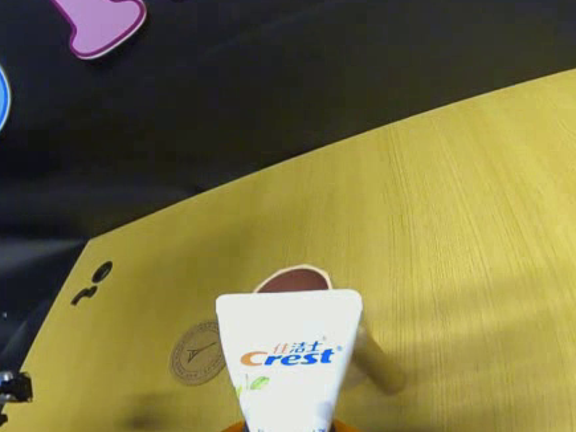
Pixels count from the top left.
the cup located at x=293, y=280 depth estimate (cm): 32.7
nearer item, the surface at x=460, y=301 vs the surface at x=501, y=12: surface at x=460, y=301
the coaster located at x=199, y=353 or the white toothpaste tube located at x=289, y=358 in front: white toothpaste tube
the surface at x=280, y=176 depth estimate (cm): 64.8
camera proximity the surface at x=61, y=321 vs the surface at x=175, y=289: surface at x=175, y=289
